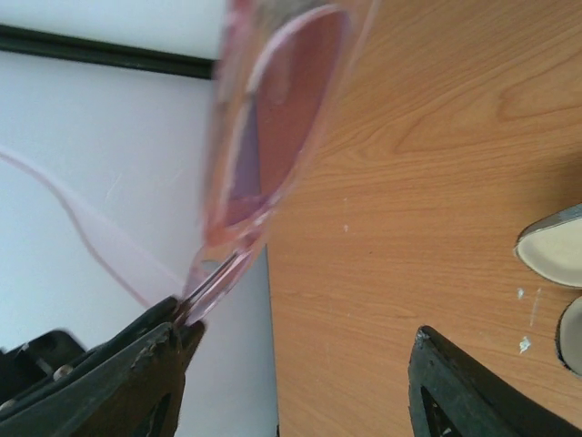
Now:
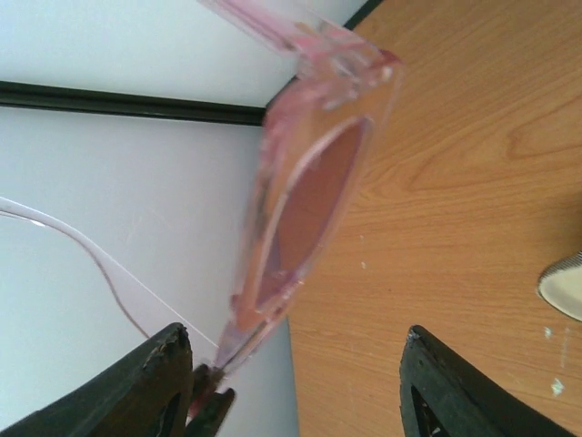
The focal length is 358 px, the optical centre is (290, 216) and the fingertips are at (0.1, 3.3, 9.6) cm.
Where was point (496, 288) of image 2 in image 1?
[475, 250]
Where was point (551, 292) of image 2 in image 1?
[528, 252]
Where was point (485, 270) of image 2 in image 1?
[465, 233]
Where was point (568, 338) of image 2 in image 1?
[540, 298]
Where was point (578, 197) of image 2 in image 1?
[563, 160]
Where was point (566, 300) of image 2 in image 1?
[541, 261]
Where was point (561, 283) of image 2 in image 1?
[538, 243]
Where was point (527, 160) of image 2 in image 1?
[516, 122]
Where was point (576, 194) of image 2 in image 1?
[561, 157]
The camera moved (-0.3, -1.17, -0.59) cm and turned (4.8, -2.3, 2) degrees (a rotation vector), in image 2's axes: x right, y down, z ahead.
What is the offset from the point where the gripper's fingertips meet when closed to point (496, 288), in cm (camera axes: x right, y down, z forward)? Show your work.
Match in image 1: (475, 250)
Lens distortion: small
With the camera's turn undone = (475, 250) rotated by (-4.8, 2.3, -2) degrees = (497, 275)
Disparity in y = 275 - 288 = -13 px
Pixels from centre = 275 - 216 = 59 px
Depth = (focal length * move down - pixels from centre * move ahead) / disparity = (358 * (-1.17) - 59 * (-0.59)) / (-13) = (-418.86 - (-34.81)) / (-13) = -384.05 / (-13) = 29.5 cm
Right of the camera ~ 17.2 cm
Down from the camera ~ 6.0 cm
From the fingertips = (right, down, depth) - fingertips = (17.2, 6.0, 29.5) - (0.1, 3.3, 9.6) = (17.1, 2.7, 19.9) cm
Would closing now pinch that exact spot? no
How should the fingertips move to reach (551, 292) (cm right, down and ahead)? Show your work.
Match in image 1: (528, 252)
Lens distortion: small
With the camera's turn undone = (528, 252) rotated by (-4.8, 2.3, -2) degrees = (554, 275)
Disparity in y = 275 - 292 = -17 px
Pixels from centre = 275 - 216 = 59 px
Depth = (focal length * move down - pixels from centre * move ahead) / disparity = (358 * (-1.17) - 59 * (-0.59)) / (-17) = (-418.86 - (-34.81)) / (-17) = -384.05 / (-17) = 22.6 cm
Right of the camera ~ 16.8 cm
Down from the camera ~ 4.9 cm
From the fingertips = (right, down, depth) - fingertips = (16.8, 4.9, 22.6) - (0.1, 3.3, 9.6) = (16.7, 1.6, 13.0) cm
Would closing now pinch that exact spot? no
